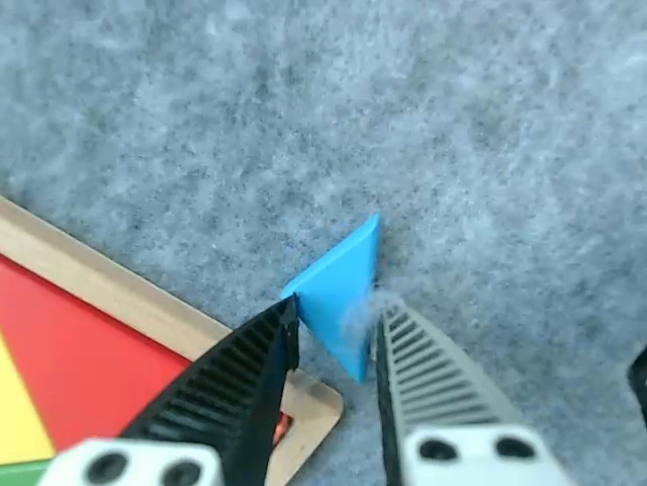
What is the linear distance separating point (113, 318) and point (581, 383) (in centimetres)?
12.7

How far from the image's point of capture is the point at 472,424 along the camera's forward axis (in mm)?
79

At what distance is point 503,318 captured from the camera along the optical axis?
0.401ft

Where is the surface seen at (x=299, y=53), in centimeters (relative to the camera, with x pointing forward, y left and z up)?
(10.3, 0.5, 4.3)

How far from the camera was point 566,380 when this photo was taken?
0.418 ft

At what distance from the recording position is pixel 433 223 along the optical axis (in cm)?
11.5

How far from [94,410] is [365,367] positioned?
7.6cm

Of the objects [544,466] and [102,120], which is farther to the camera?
[102,120]

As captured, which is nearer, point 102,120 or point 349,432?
point 102,120

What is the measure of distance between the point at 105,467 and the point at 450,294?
0.086m

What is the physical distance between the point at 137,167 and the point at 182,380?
0.054 metres

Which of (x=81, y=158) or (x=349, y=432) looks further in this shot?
(x=349, y=432)

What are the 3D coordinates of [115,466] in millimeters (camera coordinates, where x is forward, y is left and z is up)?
(74, 34, -36)

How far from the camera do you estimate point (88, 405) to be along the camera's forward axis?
126mm

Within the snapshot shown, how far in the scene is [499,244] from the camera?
0.116 m

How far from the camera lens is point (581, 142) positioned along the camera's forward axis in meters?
0.106

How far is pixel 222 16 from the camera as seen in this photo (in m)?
0.101

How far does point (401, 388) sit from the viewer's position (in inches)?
3.54

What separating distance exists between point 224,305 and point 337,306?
0.032m

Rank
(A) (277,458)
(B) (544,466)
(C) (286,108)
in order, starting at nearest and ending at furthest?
(B) (544,466) < (C) (286,108) < (A) (277,458)

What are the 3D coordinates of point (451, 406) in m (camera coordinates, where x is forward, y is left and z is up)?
(0.084, -0.024, -0.030)

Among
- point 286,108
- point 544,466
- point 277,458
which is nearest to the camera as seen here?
point 544,466
